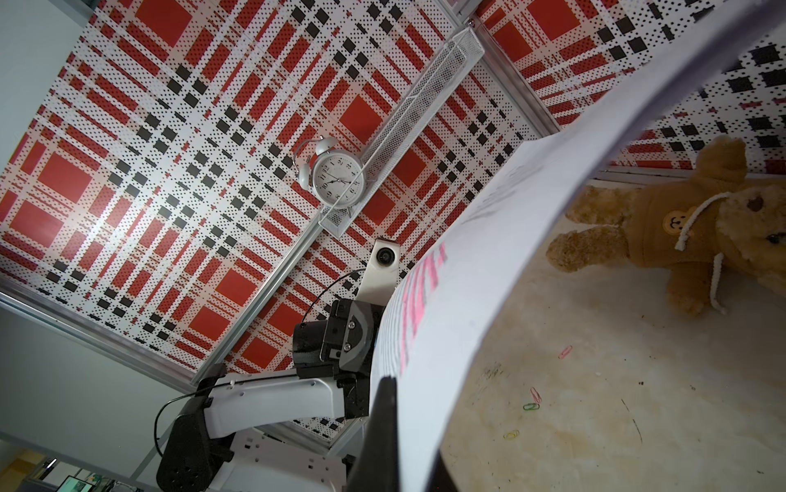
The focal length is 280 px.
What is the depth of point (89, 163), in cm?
54.6
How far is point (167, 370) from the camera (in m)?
0.680
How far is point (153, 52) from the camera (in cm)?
52.0
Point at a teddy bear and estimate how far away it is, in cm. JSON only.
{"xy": [708, 222], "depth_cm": 33.5}
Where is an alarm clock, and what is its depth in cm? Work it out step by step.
Position in the image: (337, 173)
Opposite edges: (317, 198), (349, 153)
Size in the image = sqrt((349 - 317)^2 + (198 - 153)^2) = 55 px
True size: about 10.6 cm
Distance = focal length * true size / size in the image = 280 * 10.6 / 55 = 54.0 cm
